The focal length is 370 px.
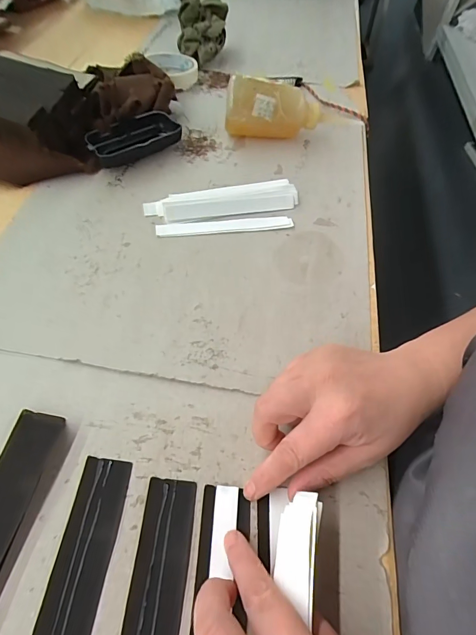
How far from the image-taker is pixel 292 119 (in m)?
0.454

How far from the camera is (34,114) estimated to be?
38.3cm

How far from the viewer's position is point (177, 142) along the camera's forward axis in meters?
0.459

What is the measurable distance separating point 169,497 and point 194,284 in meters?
0.180

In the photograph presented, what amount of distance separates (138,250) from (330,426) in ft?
0.817

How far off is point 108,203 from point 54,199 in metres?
0.056

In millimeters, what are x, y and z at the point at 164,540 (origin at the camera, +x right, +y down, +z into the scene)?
(-47, 141, 232)

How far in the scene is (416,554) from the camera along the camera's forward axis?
0.177 metres

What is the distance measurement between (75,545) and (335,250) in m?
0.327

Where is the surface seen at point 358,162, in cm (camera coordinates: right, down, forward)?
(15.2, -19.4, 45.9)

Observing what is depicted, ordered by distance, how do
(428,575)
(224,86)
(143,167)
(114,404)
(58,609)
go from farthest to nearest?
(224,86), (143,167), (114,404), (58,609), (428,575)

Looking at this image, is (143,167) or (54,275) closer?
(54,275)

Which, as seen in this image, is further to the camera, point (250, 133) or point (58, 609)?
point (250, 133)

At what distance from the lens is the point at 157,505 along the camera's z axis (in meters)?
0.243

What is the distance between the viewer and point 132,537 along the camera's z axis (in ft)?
0.762

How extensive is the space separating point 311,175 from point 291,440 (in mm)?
339

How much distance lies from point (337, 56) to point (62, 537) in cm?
107.1

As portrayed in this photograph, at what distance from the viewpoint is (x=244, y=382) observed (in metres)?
0.293

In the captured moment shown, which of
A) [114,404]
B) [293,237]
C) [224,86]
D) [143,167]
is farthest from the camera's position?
[224,86]

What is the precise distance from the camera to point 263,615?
0.593 ft

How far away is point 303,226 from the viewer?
0.394 metres

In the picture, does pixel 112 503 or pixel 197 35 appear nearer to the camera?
pixel 112 503

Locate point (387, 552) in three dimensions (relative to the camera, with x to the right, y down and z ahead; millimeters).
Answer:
(95, 150, 233)
